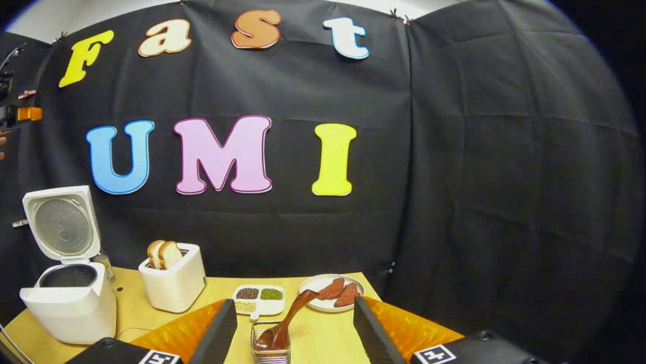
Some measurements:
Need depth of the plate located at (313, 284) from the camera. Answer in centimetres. 68.5 cm
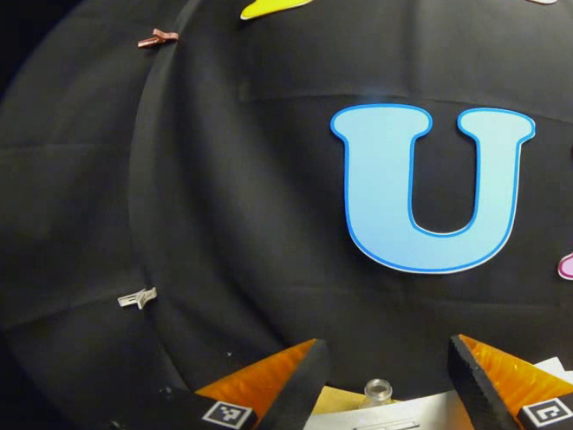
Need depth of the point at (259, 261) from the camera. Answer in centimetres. 51.0 cm
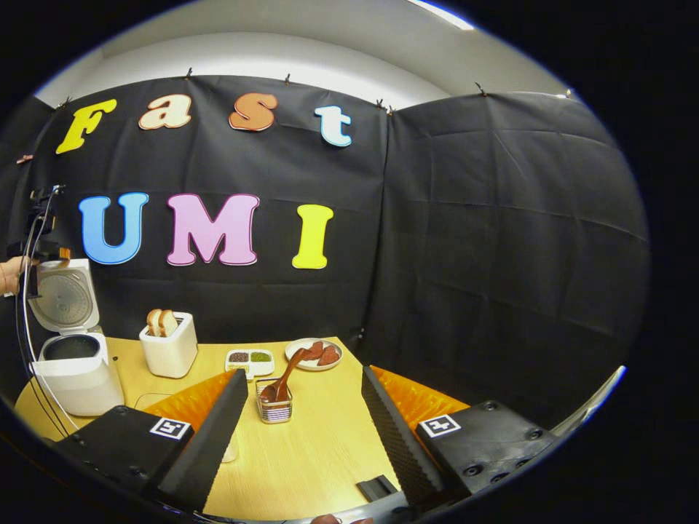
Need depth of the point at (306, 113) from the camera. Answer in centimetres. 86.4 cm
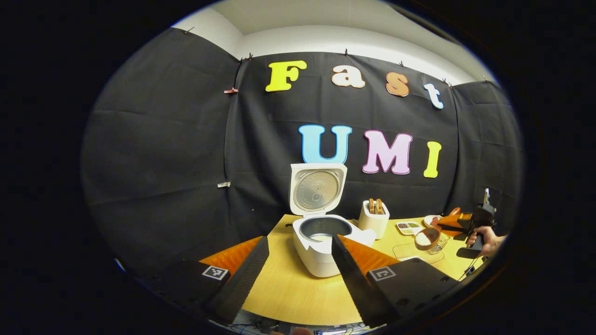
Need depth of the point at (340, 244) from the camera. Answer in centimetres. 12.3 cm
